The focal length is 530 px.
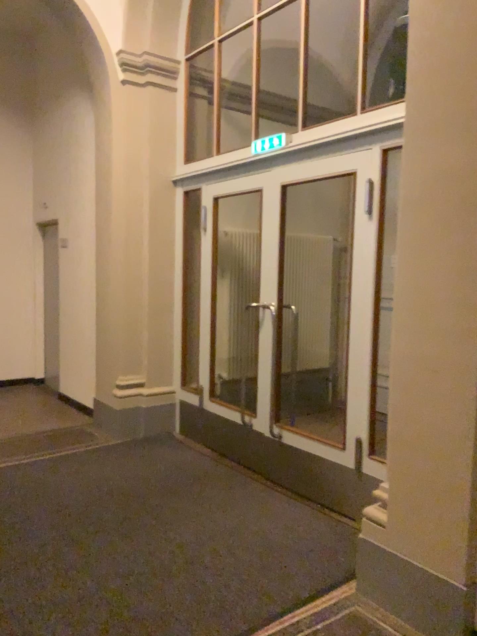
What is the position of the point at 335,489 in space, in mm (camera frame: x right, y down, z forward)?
(603, 1100, 3285)

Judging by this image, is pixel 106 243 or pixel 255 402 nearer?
pixel 255 402

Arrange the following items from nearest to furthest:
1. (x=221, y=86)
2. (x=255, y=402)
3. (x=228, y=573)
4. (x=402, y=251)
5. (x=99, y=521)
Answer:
(x=402, y=251), (x=228, y=573), (x=99, y=521), (x=255, y=402), (x=221, y=86)

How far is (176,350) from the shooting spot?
15.7 ft

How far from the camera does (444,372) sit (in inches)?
82.0

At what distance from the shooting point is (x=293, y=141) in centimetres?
347

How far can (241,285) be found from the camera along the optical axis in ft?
13.9

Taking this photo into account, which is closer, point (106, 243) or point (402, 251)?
point (402, 251)

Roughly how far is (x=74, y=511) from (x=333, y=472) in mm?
1583

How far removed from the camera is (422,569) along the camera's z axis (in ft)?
7.15

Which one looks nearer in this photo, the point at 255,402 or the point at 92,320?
the point at 255,402

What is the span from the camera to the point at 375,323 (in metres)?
3.18

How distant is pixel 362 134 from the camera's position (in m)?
3.09

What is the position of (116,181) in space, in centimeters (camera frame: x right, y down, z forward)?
(-106, -113, 466)

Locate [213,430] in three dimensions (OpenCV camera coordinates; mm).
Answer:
(-196, 976, 4379)

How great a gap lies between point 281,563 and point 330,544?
36 centimetres

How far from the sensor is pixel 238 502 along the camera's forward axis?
134 inches

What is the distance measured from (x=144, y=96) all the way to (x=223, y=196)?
3.85 ft

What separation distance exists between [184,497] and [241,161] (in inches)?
93.7

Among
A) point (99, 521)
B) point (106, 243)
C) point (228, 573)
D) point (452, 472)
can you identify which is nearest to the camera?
point (452, 472)

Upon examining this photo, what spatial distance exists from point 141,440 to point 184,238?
1784mm

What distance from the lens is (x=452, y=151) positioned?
203 centimetres

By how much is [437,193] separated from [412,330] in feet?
1.81
